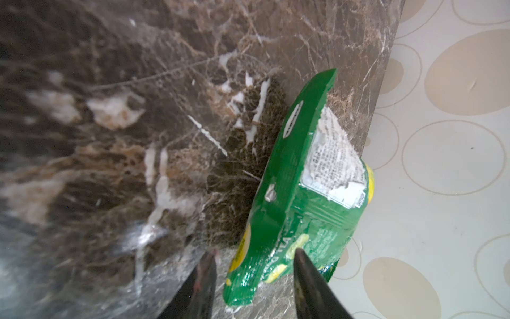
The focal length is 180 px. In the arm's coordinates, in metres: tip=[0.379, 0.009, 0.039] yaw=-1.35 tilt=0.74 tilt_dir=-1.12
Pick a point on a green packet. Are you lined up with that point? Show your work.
Green packet: at (316, 187)
Going straight down, the gripper lands at: (252, 259)
Error right in the image ≈ 0.041 m
Error up in the image ≈ 0.030 m
Image right, in the arm's axes = (cos(yaw), sin(yaw)) = (cos(-1.35), sin(-1.35)) = (0.219, -0.976)
Image up, in the arm's axes = (-sin(yaw), cos(yaw)) = (0.976, 0.219)
Move = error right × image right + error up × image up = 0.041 × (0.219, -0.976) + 0.030 × (0.976, 0.219) = (0.038, -0.033) m
Target = tip + move = (0.379, 0.009) + (0.038, -0.033) = (0.417, -0.024) m
Length of the move = √(0.038² + (-0.033)²) = 0.050 m
Lined up (within 0.02 m)? 0.050 ≥ 0.02, so no
